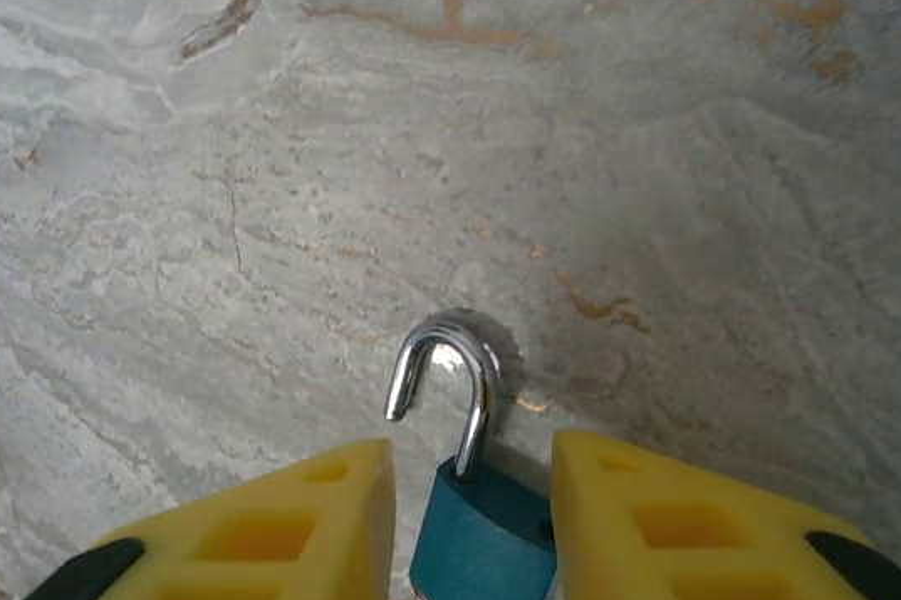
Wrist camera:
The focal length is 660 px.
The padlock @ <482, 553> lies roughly 2.1 cm from the fingertips.
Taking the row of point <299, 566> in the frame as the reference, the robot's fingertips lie above it.
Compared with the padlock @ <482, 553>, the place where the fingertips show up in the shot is higher.
